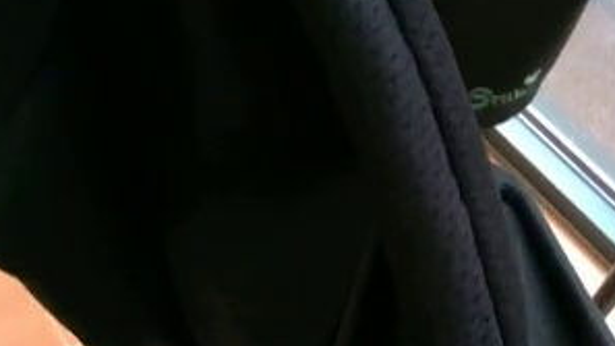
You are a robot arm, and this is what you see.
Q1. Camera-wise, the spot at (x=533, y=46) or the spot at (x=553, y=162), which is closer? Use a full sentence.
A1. The spot at (x=533, y=46) and the spot at (x=553, y=162) differ in depth, and the closer of them is the spot at (x=533, y=46).

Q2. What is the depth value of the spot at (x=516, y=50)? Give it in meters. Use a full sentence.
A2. The distance from the camera to the spot at (x=516, y=50) is 0.70 m.

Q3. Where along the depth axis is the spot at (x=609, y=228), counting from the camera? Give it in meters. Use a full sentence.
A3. Measured from the camera, the spot at (x=609, y=228) is 1.33 m away.

